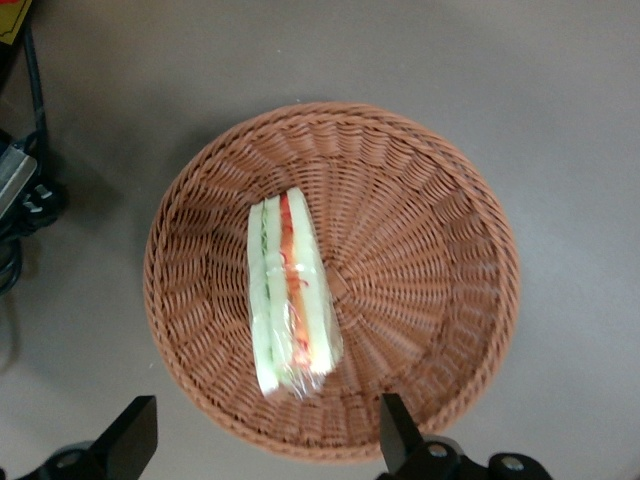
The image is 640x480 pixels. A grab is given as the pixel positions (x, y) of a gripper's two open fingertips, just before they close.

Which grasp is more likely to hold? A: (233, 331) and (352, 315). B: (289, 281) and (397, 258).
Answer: A

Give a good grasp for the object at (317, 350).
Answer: [[244, 326], [334, 299]]

